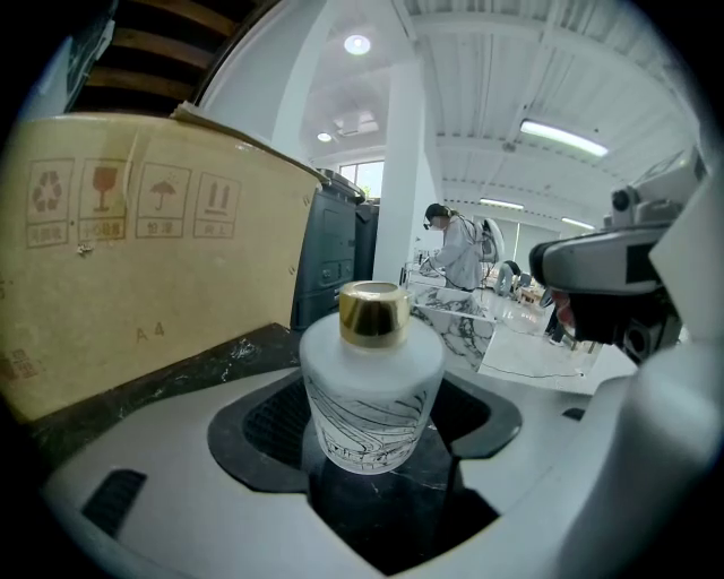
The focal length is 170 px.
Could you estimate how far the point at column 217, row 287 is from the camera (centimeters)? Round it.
18 centimeters from the camera.

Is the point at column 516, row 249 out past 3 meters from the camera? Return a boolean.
true

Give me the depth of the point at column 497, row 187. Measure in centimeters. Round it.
Roughly 317 centimeters from the viewpoint.

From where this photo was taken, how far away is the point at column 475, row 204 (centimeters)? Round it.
475 centimeters from the camera.

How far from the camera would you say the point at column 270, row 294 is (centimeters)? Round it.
It's roughly 27 centimeters from the lens.

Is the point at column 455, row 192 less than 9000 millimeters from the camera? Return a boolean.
true

